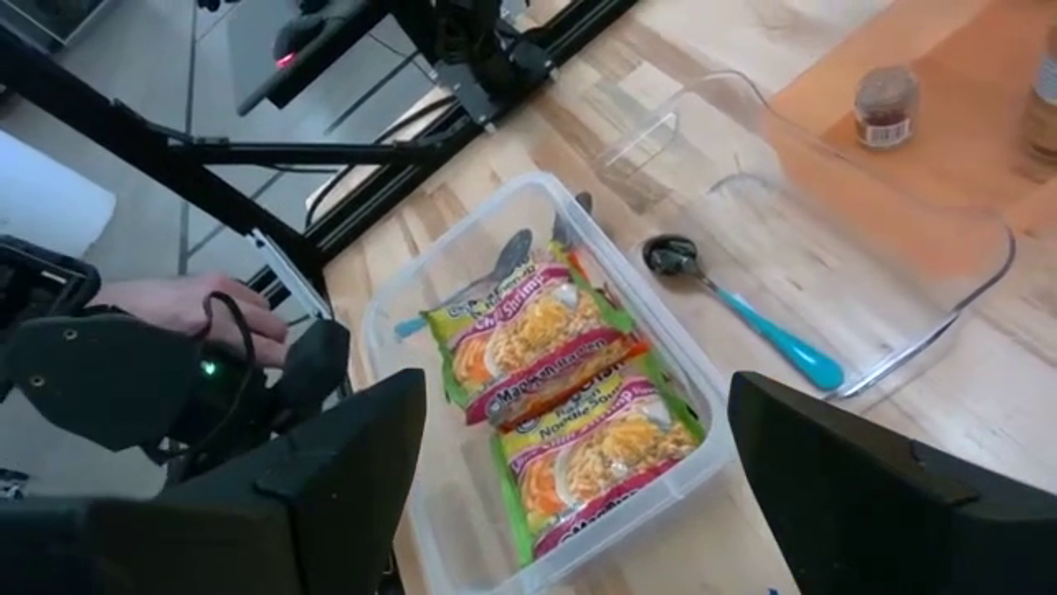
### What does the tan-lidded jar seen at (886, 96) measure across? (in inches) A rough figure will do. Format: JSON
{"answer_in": 2}

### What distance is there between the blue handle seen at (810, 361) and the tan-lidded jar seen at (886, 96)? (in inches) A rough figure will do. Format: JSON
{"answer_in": 8}

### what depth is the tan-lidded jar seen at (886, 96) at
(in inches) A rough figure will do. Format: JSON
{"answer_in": 16}

